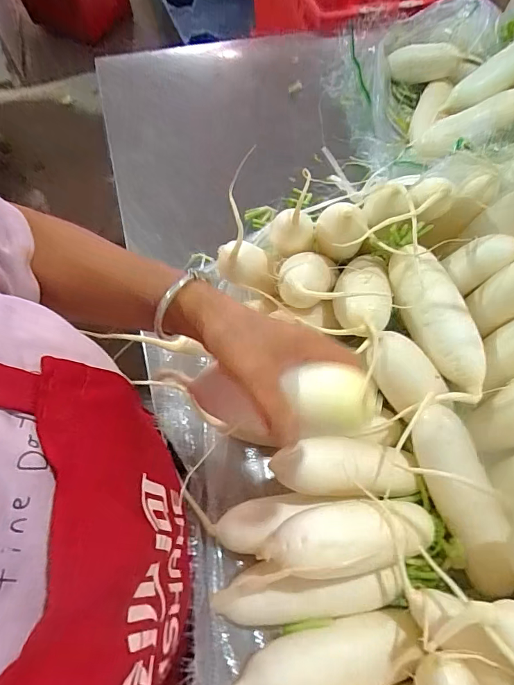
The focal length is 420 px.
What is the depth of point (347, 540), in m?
0.358
